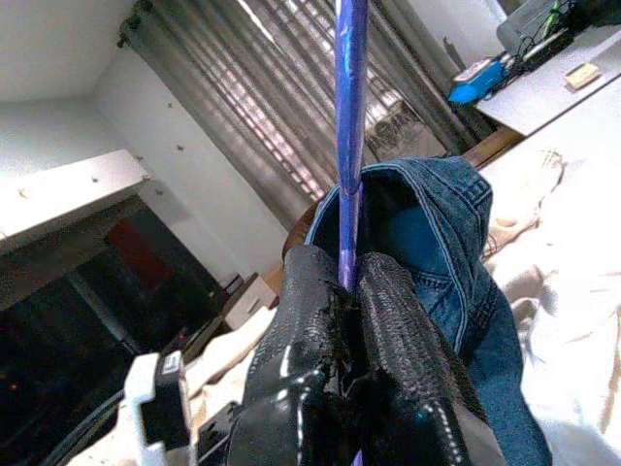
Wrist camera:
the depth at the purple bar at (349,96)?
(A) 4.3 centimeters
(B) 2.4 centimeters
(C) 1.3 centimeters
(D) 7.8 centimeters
(D) 7.8 centimeters

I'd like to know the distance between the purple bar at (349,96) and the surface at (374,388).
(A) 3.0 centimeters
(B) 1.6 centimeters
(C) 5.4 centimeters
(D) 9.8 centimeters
(C) 5.4 centimeters

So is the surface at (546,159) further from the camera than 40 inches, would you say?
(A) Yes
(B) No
(B) No

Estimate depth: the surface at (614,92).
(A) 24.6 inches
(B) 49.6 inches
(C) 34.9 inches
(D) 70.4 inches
(A) 24.6 inches

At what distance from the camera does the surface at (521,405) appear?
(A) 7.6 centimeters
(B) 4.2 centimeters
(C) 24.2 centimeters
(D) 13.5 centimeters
(C) 24.2 centimeters

